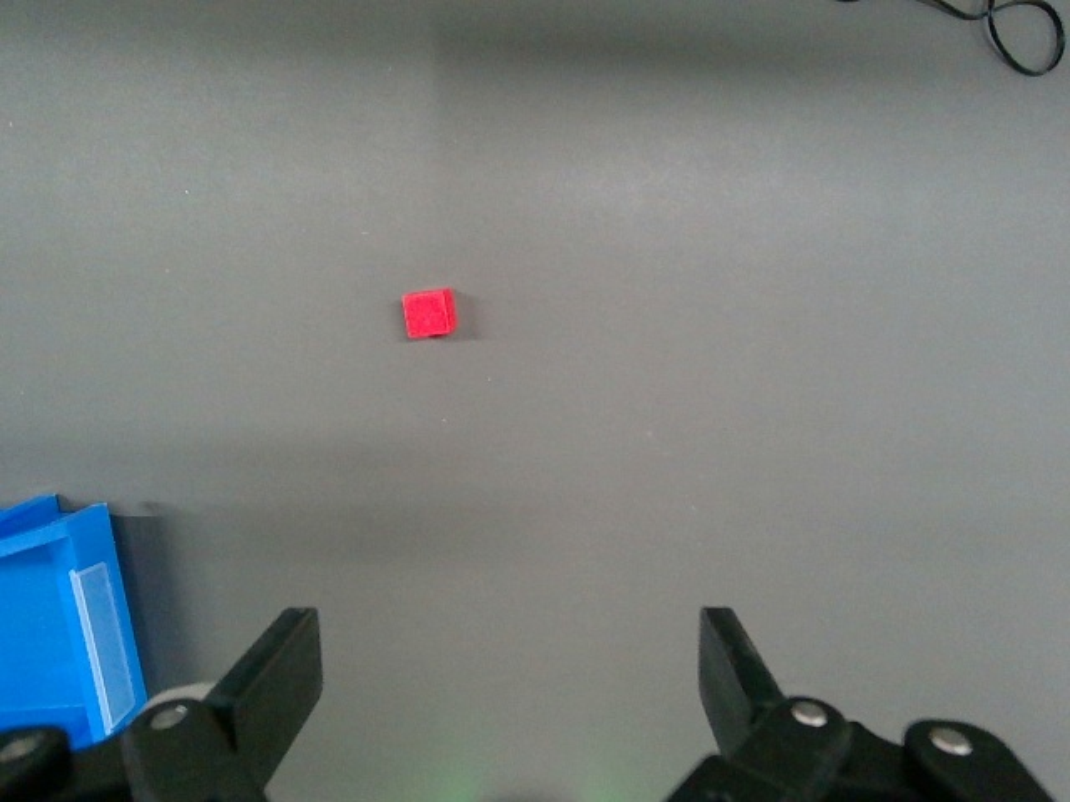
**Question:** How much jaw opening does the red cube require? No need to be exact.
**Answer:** 4 cm

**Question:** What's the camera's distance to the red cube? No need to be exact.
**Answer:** 55 cm

